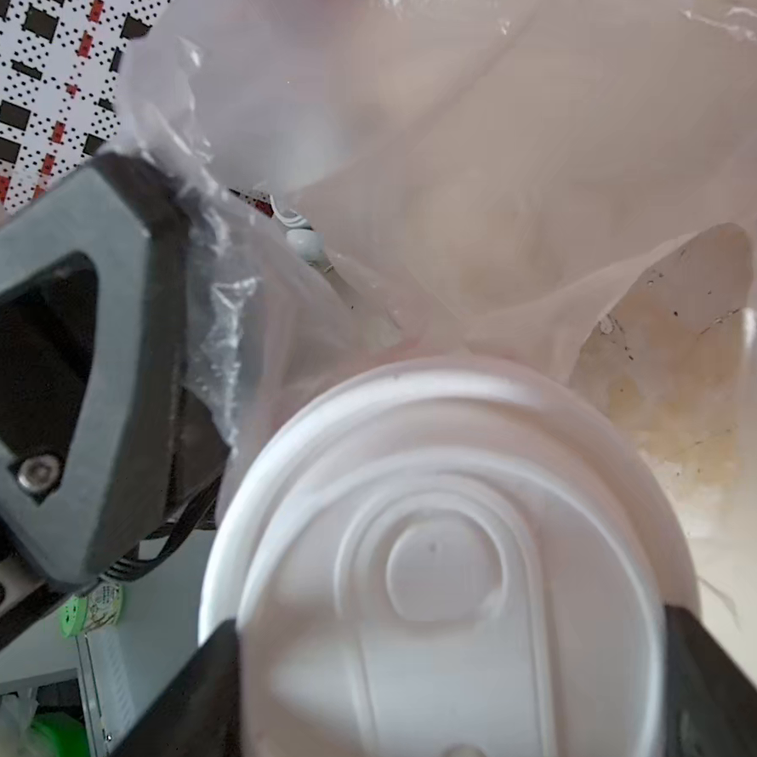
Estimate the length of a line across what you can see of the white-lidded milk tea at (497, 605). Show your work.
Actual size ≈ 7.5 cm
Edge pixels: (203, 605), (664, 605)
Size in pixels = 664 − 203 = 461 px
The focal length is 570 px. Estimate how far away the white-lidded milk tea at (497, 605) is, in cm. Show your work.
Distance = focal length × actual size ÷ size in pixels = 570 × 7.5 ÷ 461 = 9.3 cm
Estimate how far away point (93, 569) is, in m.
0.12
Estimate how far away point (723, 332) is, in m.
0.29
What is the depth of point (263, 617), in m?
0.09
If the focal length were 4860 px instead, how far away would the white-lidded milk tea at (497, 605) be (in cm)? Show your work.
Distance = focal length × actual size ÷ size in pixels = 4860 × 7.5 ÷ 461 = 79.1 cm
